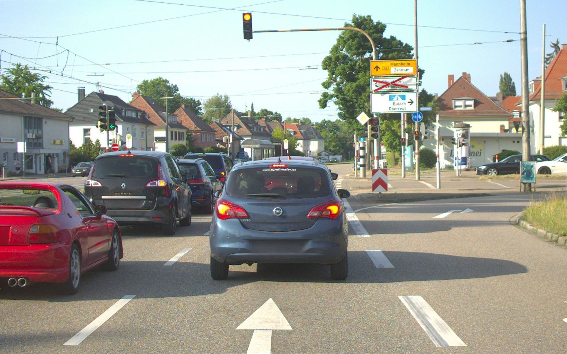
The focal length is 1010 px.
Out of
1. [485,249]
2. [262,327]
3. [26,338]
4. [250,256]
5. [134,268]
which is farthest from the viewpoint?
[485,249]

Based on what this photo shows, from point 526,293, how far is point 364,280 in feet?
6.88

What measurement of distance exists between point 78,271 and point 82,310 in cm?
104

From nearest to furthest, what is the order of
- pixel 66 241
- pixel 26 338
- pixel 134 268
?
pixel 26 338
pixel 66 241
pixel 134 268

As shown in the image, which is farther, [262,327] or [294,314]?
[294,314]

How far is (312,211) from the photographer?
11930 millimetres

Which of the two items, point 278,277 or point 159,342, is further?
point 278,277

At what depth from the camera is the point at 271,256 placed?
11839mm

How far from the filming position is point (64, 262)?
10.5 m

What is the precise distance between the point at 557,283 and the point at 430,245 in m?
5.23

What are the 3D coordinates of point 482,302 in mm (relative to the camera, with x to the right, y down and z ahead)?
(2127, 1362, 10716)

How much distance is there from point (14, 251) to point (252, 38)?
110 feet

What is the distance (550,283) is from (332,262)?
9.24 ft

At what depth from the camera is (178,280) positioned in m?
12.6

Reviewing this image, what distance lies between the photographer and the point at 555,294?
1151cm

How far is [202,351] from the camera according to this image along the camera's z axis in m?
7.92

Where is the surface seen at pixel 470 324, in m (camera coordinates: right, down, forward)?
(1.74, 1.38, 9.30)

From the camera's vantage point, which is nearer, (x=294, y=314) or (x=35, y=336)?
(x=35, y=336)

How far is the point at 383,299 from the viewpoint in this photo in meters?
10.8

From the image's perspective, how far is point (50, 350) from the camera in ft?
26.0

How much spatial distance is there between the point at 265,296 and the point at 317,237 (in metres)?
1.09

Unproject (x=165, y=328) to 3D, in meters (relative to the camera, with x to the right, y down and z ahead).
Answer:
(-1.04, 1.38, 9.07)

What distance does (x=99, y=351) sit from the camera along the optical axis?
25.9 feet
